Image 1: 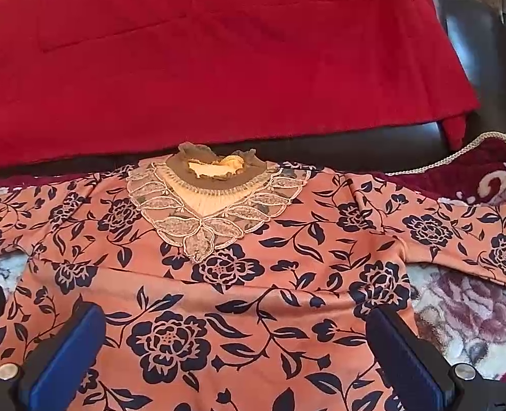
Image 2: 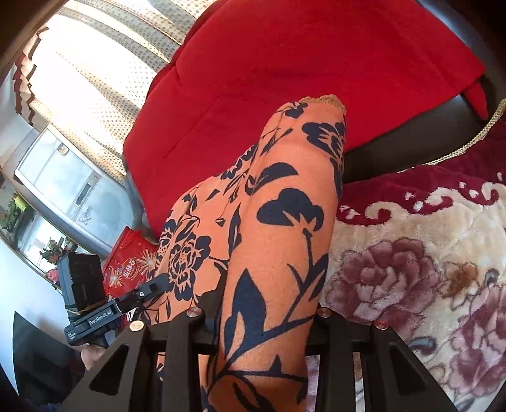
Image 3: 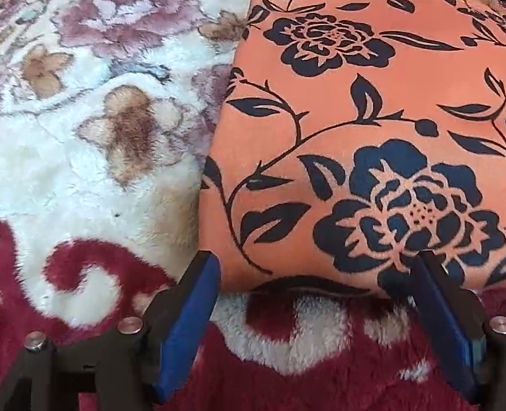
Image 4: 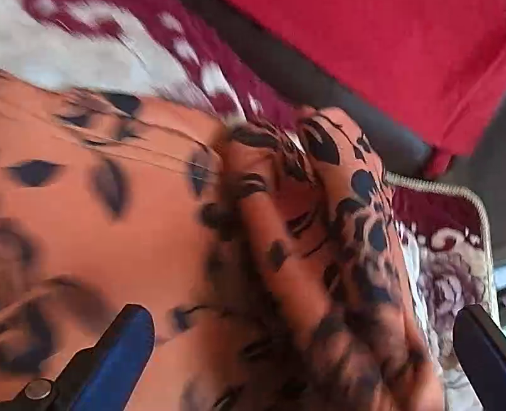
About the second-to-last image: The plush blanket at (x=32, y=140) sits 18.3 centimeters from the camera.
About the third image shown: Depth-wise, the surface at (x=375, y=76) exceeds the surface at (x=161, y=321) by 7.9 centimeters.
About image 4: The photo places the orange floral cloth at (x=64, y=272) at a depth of 12.6 centimeters.
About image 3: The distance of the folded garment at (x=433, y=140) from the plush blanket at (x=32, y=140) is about 22.6 centimeters.
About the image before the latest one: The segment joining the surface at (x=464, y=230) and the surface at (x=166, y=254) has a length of 13.5 centimeters.
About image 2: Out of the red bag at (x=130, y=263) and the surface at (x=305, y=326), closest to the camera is the surface at (x=305, y=326).
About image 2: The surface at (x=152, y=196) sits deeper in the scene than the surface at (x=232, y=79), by 36.9 centimeters.
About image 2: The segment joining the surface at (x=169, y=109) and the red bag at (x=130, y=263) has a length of 59.6 centimeters.
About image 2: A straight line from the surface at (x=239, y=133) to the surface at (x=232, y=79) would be 12.4 centimeters long.
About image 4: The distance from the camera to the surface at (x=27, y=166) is 12.9 centimeters.
